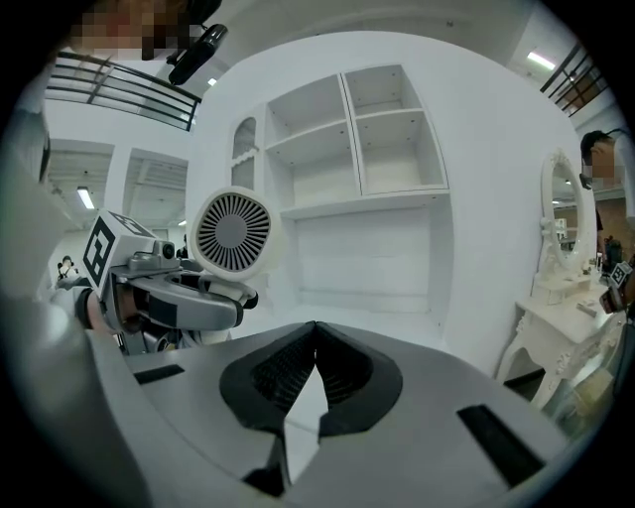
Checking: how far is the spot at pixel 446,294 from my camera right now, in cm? 41.7 cm
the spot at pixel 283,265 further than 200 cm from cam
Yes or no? No
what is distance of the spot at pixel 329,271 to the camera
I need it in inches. 31.6 in
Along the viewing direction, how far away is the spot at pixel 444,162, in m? 0.353 m
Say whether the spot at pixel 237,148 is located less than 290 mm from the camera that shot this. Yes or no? No
